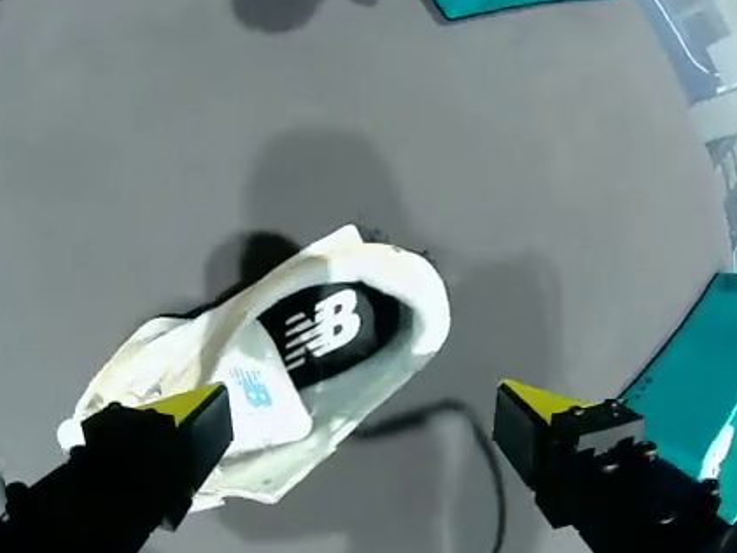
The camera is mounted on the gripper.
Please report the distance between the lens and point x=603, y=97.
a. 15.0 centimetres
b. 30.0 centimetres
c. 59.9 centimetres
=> b
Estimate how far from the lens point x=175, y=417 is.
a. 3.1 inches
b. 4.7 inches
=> a
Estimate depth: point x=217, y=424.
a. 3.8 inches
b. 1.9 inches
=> a
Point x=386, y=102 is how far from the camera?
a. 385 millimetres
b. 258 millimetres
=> b
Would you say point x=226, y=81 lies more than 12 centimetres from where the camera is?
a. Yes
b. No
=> a
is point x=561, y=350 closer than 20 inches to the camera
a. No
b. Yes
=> b
